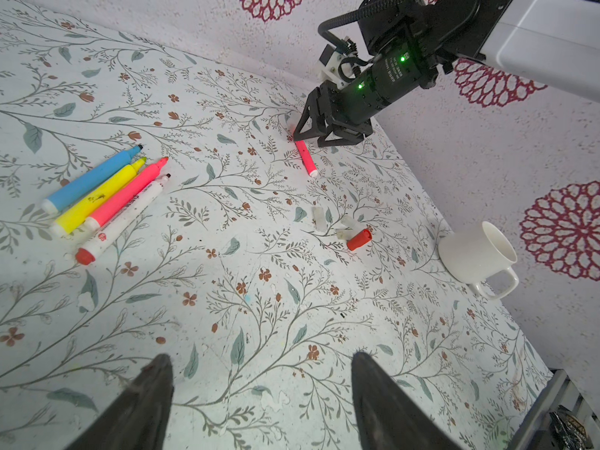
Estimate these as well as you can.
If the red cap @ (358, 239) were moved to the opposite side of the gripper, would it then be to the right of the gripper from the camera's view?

no

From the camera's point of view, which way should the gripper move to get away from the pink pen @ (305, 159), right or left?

left

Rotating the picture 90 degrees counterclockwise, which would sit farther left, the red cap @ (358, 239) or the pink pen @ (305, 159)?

the pink pen

